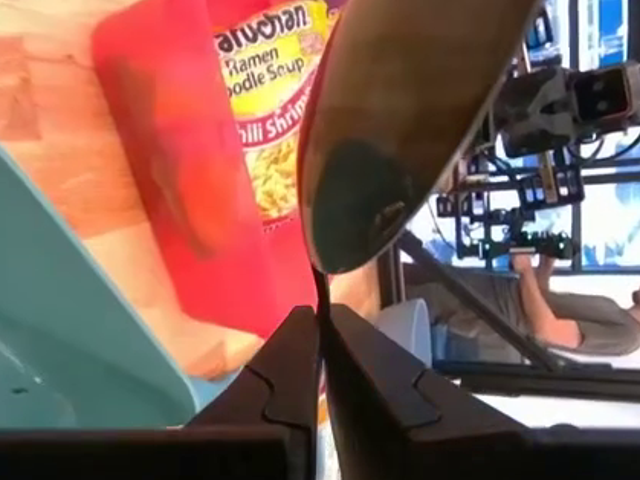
camera range to the spot at (141,34): 20.5 cm
distance camera to the spot at (127,366): 17.6 cm
deeper of the spot at (74,113) and the spot at (324,38): the spot at (324,38)
the spot at (234,360) camera distance: 33.4 cm
